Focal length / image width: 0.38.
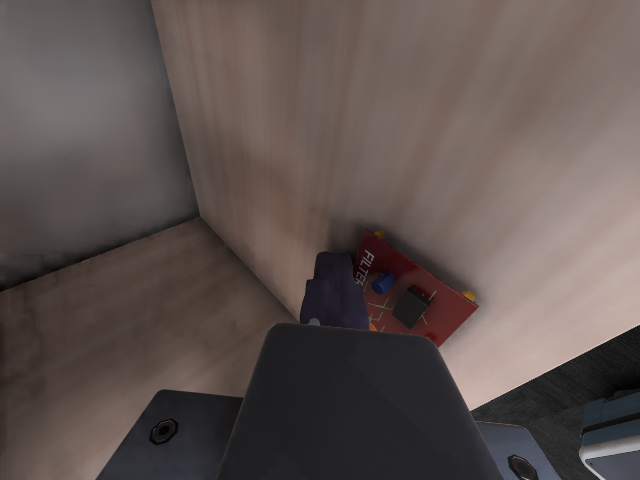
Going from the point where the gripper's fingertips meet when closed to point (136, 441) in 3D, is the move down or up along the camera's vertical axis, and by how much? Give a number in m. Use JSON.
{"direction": "down", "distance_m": 0.021}

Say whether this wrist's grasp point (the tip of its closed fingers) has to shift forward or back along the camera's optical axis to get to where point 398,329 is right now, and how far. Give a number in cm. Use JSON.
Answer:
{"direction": "back", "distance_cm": 1.8}

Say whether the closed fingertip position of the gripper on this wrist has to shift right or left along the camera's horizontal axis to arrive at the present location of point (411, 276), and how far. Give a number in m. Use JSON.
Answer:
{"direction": "right", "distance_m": 0.036}

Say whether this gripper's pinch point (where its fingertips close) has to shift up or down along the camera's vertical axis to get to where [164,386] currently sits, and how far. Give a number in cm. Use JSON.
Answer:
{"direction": "down", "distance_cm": 10.6}

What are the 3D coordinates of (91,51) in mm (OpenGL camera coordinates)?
(-193, 159, -222)

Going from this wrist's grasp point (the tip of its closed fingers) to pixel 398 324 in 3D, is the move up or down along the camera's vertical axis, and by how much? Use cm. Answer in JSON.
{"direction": "down", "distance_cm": 3.2}

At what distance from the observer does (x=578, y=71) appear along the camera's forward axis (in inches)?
2.70

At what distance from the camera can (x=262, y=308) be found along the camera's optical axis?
28.1 cm

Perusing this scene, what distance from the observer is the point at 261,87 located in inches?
6.34

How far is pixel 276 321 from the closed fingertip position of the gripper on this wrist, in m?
0.136

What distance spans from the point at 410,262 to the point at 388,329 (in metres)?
0.054

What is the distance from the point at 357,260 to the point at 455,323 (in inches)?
2.24

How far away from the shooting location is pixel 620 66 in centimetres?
6.4

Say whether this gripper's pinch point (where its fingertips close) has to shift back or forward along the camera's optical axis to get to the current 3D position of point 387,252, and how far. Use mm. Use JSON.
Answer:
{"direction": "back", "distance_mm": 37}

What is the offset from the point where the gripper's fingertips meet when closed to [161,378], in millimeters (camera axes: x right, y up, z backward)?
(-142, -101, -54)

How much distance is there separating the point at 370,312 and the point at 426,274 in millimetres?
54

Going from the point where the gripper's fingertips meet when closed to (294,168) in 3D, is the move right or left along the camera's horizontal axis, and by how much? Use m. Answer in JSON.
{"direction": "left", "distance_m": 0.025}

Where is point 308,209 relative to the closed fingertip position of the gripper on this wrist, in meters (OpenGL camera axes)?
(-0.016, 0.036, -0.011)

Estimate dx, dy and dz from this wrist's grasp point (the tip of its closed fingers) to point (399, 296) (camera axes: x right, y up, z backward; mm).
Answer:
(33, -14, 30)

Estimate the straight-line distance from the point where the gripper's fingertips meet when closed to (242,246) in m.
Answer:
0.164
